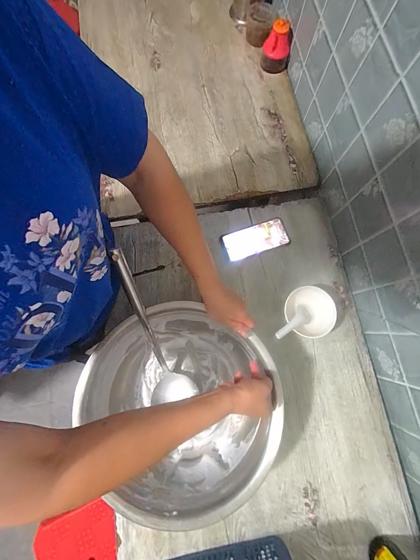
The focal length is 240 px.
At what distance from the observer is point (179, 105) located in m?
0.699

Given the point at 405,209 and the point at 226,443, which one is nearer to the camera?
the point at 405,209

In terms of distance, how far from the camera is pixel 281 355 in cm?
53.7

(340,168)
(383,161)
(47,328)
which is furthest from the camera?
(340,168)

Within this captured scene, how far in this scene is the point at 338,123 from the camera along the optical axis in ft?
1.736

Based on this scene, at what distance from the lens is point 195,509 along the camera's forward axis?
399 mm

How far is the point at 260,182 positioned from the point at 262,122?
0.180 metres

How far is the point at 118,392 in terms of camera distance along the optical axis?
0.497m

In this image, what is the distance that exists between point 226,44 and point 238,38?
4.2 centimetres

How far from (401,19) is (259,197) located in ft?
1.184

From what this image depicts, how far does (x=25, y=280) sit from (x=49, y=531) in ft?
3.081

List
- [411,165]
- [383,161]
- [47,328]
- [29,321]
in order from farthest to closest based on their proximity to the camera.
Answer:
[383,161] > [411,165] > [47,328] > [29,321]

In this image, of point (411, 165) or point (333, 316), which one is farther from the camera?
point (333, 316)

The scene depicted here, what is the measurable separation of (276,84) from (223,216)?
451 mm

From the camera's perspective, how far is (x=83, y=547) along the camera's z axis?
698 millimetres

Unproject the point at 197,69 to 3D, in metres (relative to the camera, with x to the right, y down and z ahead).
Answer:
(-0.037, -0.636, 0.728)

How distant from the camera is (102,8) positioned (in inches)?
32.08

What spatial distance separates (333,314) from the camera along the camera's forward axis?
514 mm

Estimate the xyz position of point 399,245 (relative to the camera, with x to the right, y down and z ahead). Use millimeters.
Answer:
(336, -61, 417)

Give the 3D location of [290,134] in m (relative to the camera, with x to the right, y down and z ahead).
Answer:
(0.227, -0.405, 0.666)

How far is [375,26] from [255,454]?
748 millimetres

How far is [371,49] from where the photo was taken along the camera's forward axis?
40.3cm

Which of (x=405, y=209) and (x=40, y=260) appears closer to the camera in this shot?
(x=40, y=260)
